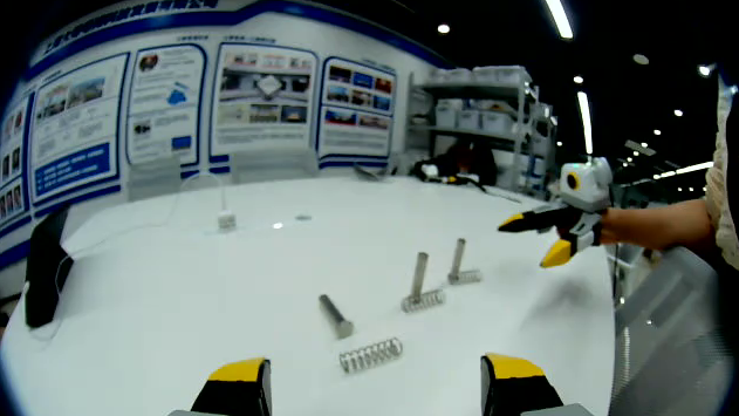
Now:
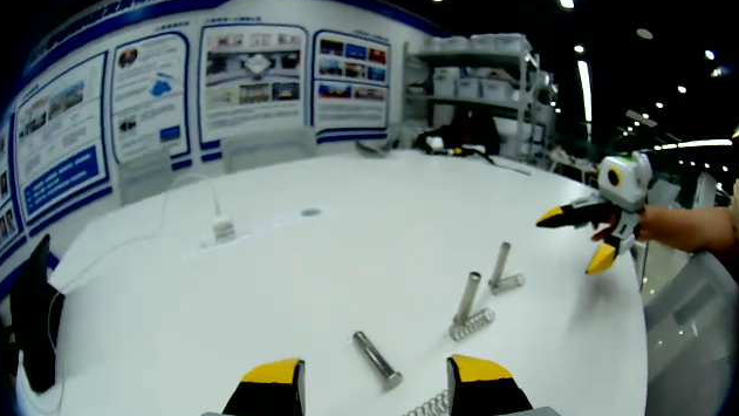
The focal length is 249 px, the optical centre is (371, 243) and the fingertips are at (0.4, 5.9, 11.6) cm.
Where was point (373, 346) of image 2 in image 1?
[333, 303]
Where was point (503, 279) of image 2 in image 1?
[461, 272]
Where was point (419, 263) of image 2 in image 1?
[389, 258]
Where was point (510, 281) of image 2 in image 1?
[468, 275]
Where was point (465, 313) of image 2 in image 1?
[417, 291]
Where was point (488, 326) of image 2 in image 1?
[441, 305]
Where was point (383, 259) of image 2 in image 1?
[358, 253]
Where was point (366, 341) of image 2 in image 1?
[329, 299]
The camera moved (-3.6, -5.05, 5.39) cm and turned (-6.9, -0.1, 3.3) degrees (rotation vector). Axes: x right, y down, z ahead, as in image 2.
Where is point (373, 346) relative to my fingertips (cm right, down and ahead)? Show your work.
Same point in image 1: (333, 303)
Lens distortion: small
Corrected for the turn = (333, 303) rotated by (6.9, 0.1, -3.3) degrees = (337, 274)
Shift in y = 274 - 346 = -72 px
Pixels from centre = 274 - 243 = 31 px
Depth = (focal length · move down - pixels from centre · move ahead) / shift = (249 · (-5.05) - 31 · 5.39) / (-72) = (-1257.45 - 167.09) / (-72) = -1424.54 / (-72) = 19.8 cm
Right of the camera ≈ 0.2 cm
Down from the camera ≈ 8.7 cm
From the fingertips = (right, down, depth) - fingertips = (0.2, 8.7, 19.8) - (0.4, 5.9, 11.6) = (-0.2, 2.8, 8.2) cm
Between the fingers? no
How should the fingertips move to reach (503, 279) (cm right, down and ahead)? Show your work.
Same point in image 1: (461, 272)
Lens distortion: too large to triangulate
Depth ≈ 27.7 cm
Right of the camera ≈ 16.4 cm
Down from the camera ≈ 4.4 cm
From the fingertips = (right, down, depth) - fingertips = (16.4, 4.4, 27.7) - (0.4, 5.9, 11.6) = (16.0, -1.5, 16.1) cm
Between the fingers? no
